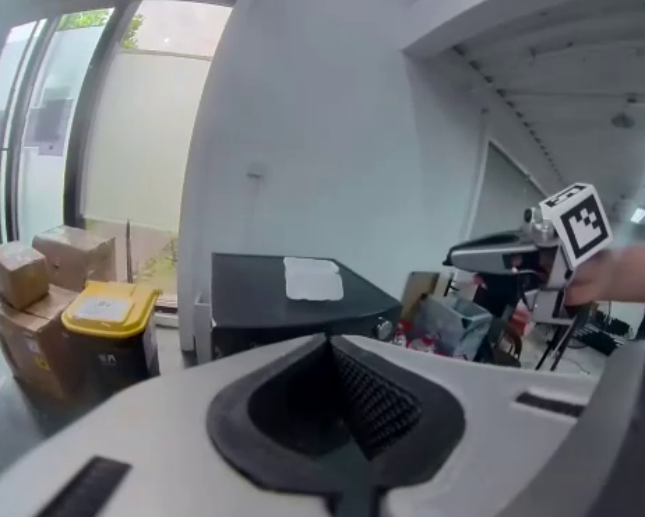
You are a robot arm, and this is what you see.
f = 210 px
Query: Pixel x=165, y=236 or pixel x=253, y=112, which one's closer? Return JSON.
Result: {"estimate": "pixel x=253, y=112"}
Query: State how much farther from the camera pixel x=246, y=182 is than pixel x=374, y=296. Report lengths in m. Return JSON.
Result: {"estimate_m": 0.37}
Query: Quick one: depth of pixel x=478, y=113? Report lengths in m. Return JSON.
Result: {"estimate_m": 1.55}
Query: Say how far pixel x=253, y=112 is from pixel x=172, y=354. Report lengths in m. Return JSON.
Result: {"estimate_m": 1.62}
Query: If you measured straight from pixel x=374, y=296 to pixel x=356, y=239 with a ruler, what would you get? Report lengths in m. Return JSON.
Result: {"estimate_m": 0.78}
